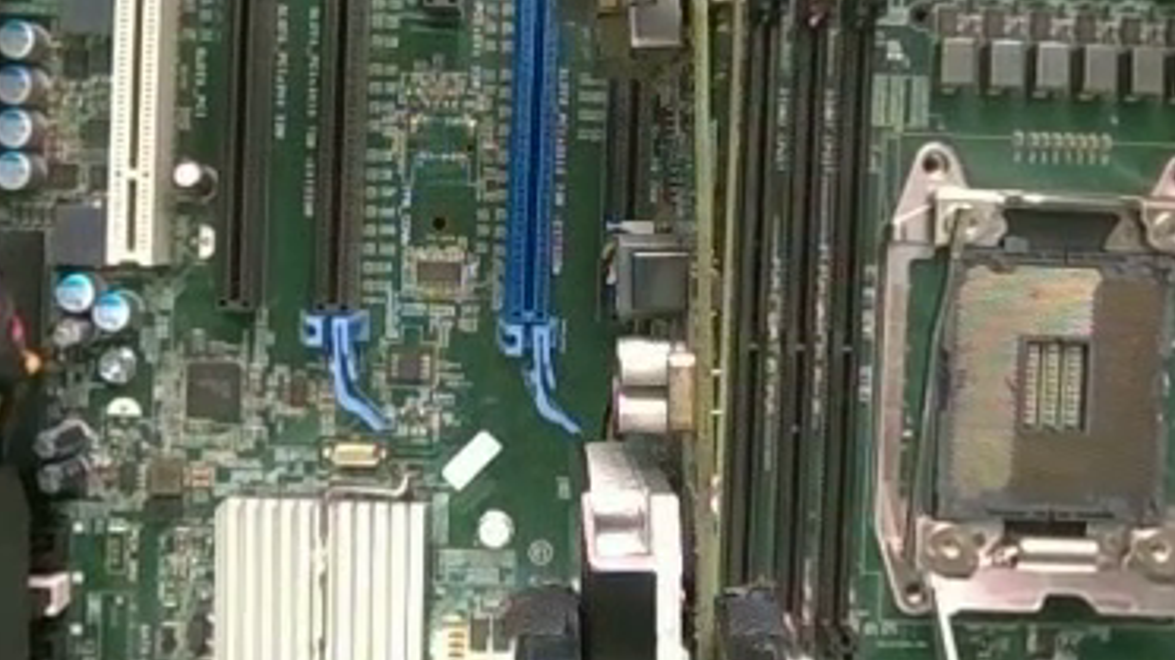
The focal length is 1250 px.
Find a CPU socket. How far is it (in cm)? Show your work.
Location: (1053, 393)
Edge pixels: (1043, 600), (1055, 193)
Apparent size = √((1055 - 1043)² + (600 - 193)²) = 407 px
Actual size ≈ 8.7 cm
Depth = focal length × actual size / apparent size = 1250 × 8.7 / 407 = 26.7 cm
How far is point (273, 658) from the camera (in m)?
0.27
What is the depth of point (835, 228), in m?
0.27
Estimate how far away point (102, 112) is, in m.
0.27
